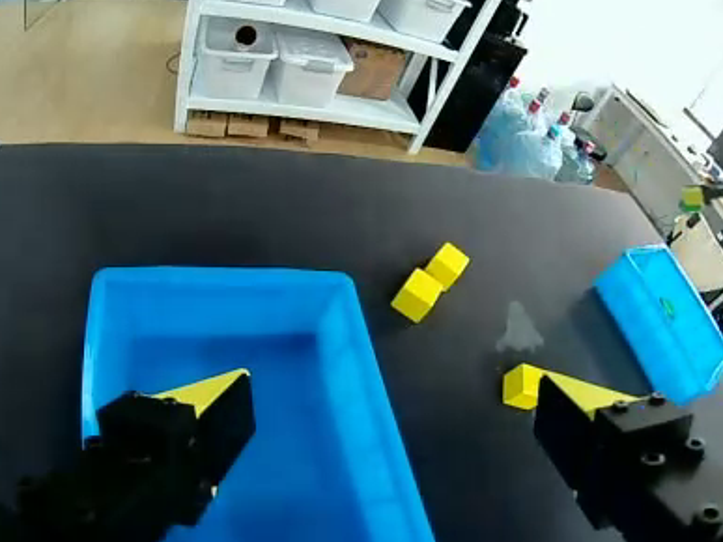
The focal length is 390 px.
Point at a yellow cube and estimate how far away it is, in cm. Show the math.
Location: (419, 292)
Edges: (403, 315), (431, 277)
Size in pixels = sqrt((431 - 403)**2 + (315 - 277)**2) = 47 px
Physical size ~ 4.1 cm
Distance from the camera = focal length * physical size / size in pixels = 390 * 4.1 / 47 = 34.0 cm
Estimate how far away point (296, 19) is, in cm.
122.2
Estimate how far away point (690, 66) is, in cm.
258.0
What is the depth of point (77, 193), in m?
0.28
